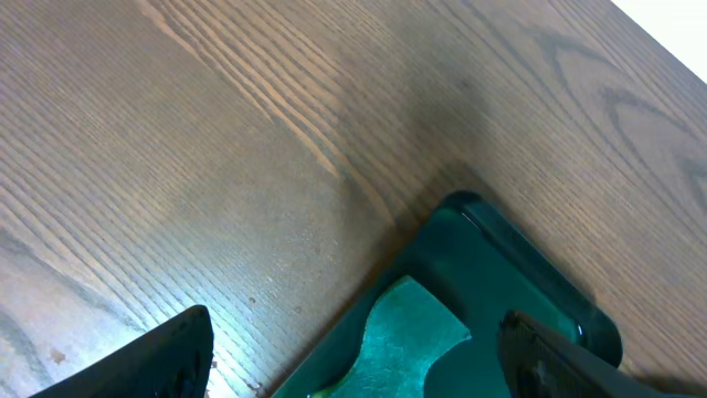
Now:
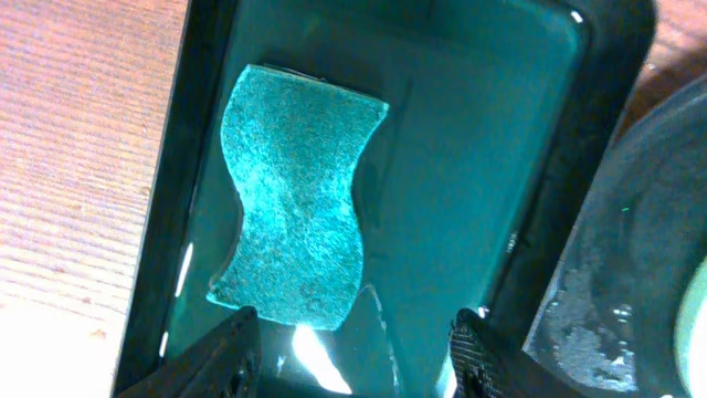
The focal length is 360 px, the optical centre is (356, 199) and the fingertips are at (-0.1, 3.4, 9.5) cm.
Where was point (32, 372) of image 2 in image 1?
out of view
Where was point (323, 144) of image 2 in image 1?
[431, 338]
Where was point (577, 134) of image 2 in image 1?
out of view
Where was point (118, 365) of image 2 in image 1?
out of view
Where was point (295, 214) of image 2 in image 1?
[399, 373]
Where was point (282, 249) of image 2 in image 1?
[380, 392]
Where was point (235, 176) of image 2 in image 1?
[369, 331]
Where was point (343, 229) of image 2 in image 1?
[415, 395]
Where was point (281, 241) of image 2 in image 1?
[382, 386]
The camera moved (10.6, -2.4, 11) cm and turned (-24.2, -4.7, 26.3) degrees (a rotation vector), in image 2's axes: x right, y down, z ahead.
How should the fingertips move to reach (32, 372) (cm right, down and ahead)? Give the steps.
Same point in image 1: out of view, so can't triangulate
Depth by eye ≈ 20.2 cm
Right of the camera ≈ -18.4 cm
Down from the camera ≈ 9.8 cm
From the fingertips = (right, down, depth) - fingertips = (-18.4, 9.8, 20.2) - (-0.1, 3.4, 9.5) = (-18.3, 6.4, 10.7) cm
Between the fingers? no
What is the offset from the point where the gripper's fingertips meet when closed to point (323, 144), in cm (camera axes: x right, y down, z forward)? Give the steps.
Same point in image 1: (431, 338)
Lens distortion: small
Corrected for the turn = (431, 338) rotated by (24.2, 4.7, -26.3) degrees = (477, 133)
Parallax in x = 477 - 323 = 154 px
Pixels from centre = 477 - 356 = 121 px
Depth = (focal length × move right - pixels from centre × move ahead) / parallax = (360 × 10.6 - 121 × 11) / 154 = (3816 - 1331) / 154 = 2485 / 154 = 16.1 cm
Right of the camera = (x - centre x) × depth / focal length = (323 - 356) × 16.1 / 360 = -1.5 cm
Down from the camera = (y - centre y) × depth / focal length = (144 - 199) × 16.1 / 360 = -2.5 cm
From the fingertips = (right, down, depth) - fingertips = (-1.5, -2.5, 16.1) - (-0.1, 3.4, 9.5) = (-1.4, -5.9, 6.6) cm
Between the fingers? no
